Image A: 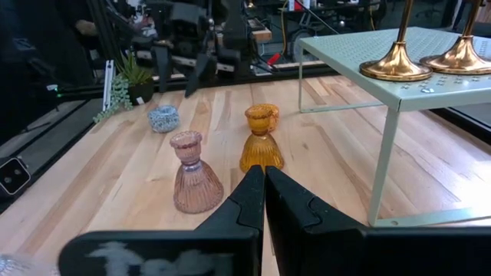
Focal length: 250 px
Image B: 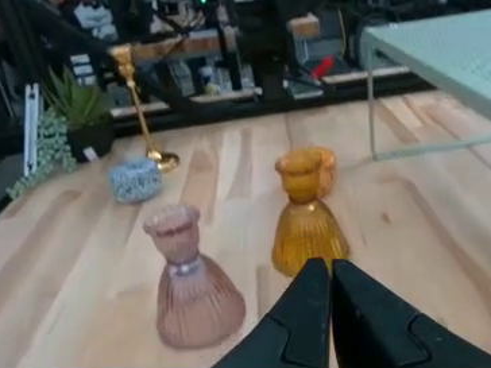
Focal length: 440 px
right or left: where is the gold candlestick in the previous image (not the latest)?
right
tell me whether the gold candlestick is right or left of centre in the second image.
left
